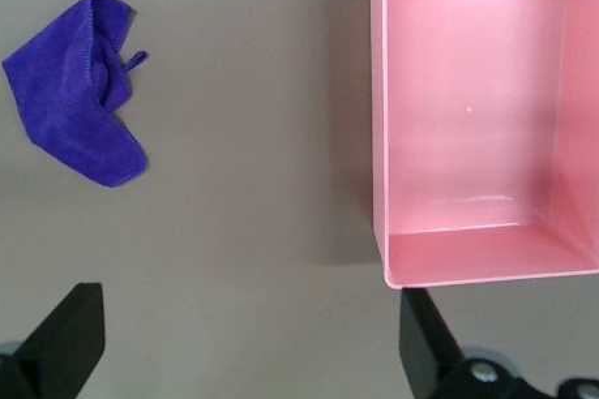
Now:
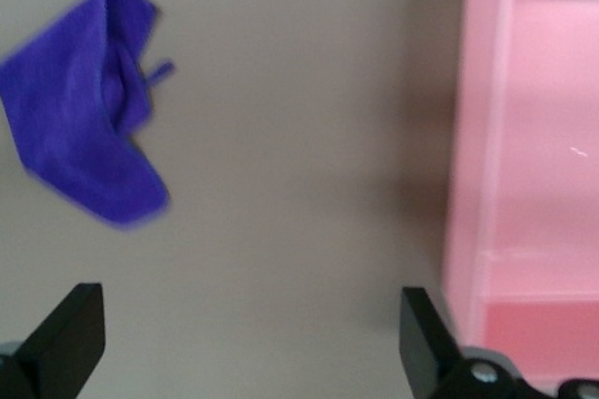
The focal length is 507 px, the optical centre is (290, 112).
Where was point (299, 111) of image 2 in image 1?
[247, 86]
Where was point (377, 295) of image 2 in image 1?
[320, 234]
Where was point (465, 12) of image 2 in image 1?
[371, 3]
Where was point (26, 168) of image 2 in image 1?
[32, 142]
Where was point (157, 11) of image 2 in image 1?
[132, 11]
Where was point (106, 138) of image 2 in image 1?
[95, 114]
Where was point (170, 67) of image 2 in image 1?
[144, 55]
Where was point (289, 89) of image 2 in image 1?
[238, 69]
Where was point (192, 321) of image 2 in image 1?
[171, 263]
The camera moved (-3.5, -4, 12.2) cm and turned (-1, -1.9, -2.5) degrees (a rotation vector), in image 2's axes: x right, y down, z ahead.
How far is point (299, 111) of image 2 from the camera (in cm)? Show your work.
Same point in image 1: (247, 86)
Lens distortion: small
Without the rotation = (247, 86) rotated by (1, 1.9, 2.5) degrees = (265, 76)
Disparity in y = 76 − 111 = -35 px
Pixels from centre = 76 − 112 = -36 px
Depth = (focal length × move down − pixels from centre × move ahead) ÷ disparity = (507 × (-4) − (-36) × 12.2) ÷ (-35) = (-2028 − (-439.2)) ÷ (-35) = -1588.8 ÷ (-35) = 45.4 cm
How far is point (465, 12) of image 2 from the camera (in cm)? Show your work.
Same point in image 1: (371, 3)
Lens distortion: small
Without the rotation = (371, 3) rotated by (1, 1.9, 2.5) degrees = (394, -3)
Disparity in x = 394 − 465 = -71 px
Pixels from centre = 394 − 290 = 104 px
Depth = (focal length × move right − pixels from centre × move ahead) ÷ disparity = (507 × (-3.5) − 104 × 12.2) ÷ (-71) = (-1774.5 − 1268.8) ÷ (-71) = -3043.3 ÷ (-71) = 42.9 cm
